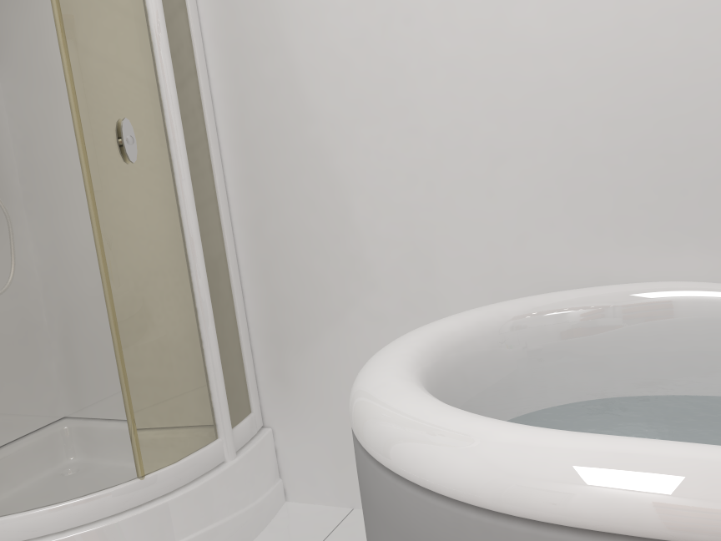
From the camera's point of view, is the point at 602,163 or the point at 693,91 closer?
the point at 693,91

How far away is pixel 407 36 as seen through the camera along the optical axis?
1.84 m

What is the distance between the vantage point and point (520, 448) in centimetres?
85

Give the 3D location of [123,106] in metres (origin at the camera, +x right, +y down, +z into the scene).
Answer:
(-0.57, -0.40, 1.77)

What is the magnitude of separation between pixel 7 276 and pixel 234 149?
3.14ft

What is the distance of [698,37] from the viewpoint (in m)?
1.57

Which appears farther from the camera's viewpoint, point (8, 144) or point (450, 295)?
point (8, 144)

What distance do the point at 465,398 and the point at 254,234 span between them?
948 millimetres

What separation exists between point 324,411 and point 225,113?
2.97 ft

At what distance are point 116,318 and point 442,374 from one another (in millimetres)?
835

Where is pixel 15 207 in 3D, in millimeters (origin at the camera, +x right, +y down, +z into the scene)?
(-1178, -215, 2489)

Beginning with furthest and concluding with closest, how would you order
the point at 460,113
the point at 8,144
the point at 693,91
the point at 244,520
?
the point at 8,144 → the point at 244,520 → the point at 460,113 → the point at 693,91

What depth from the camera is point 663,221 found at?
5.47 ft

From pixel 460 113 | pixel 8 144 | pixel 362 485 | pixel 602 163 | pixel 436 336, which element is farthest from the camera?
pixel 8 144

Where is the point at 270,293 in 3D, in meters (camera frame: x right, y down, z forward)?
(-0.26, 0.07, 2.16)

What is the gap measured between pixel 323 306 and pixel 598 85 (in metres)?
0.92

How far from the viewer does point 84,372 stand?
8.34ft

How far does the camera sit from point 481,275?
1.87m

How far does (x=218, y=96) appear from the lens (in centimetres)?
211

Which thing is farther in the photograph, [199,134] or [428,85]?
[199,134]

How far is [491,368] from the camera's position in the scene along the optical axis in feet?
4.92

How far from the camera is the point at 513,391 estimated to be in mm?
1529

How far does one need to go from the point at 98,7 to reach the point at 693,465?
1576mm
